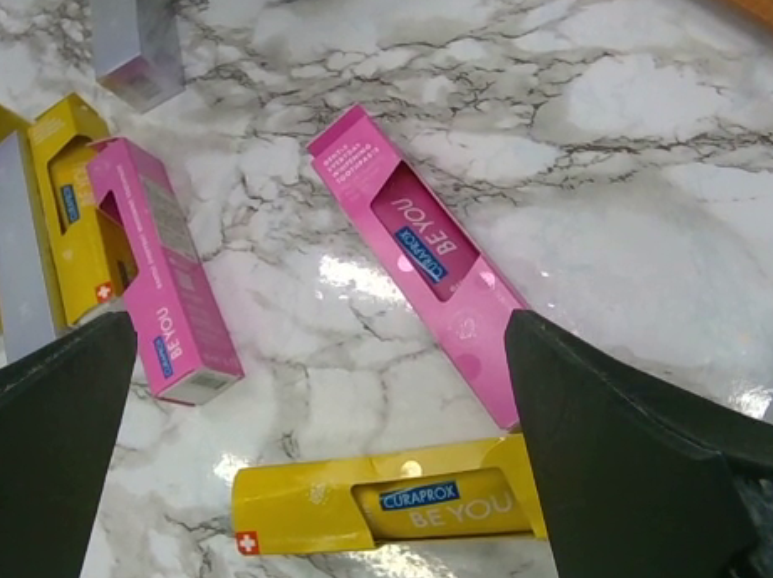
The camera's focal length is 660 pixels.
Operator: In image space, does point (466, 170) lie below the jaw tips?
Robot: No.
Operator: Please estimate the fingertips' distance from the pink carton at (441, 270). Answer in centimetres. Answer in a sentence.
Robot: The gap between the jaw tips and the pink carton at (441, 270) is about 14.3 cm.
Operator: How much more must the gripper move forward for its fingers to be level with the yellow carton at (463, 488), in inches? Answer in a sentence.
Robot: The approach-axis offset between the TCP and the yellow carton at (463, 488) is 0.3 in.
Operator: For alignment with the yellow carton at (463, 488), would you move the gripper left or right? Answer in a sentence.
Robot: The side of the gripper that the yellow carton at (463, 488) is on is the right.
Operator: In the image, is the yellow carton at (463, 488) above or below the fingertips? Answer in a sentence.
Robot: In the image, the yellow carton at (463, 488) is below the fingertips.
